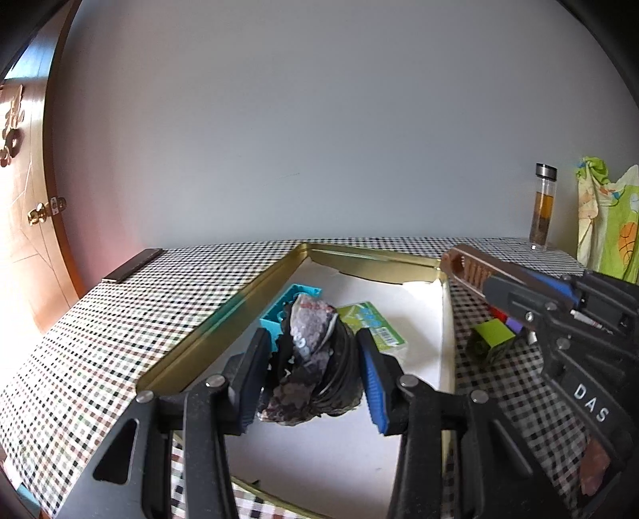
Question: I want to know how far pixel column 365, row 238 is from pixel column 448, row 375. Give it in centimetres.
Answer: Around 39.5 cm, point to point.

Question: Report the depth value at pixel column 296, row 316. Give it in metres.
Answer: Its depth is about 0.114 m.

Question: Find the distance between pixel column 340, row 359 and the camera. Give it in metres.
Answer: 0.100 m from the camera.

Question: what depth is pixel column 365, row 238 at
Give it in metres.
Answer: About 0.502 m.

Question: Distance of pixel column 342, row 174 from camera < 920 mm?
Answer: Yep

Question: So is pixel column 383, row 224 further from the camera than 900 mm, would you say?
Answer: Nope

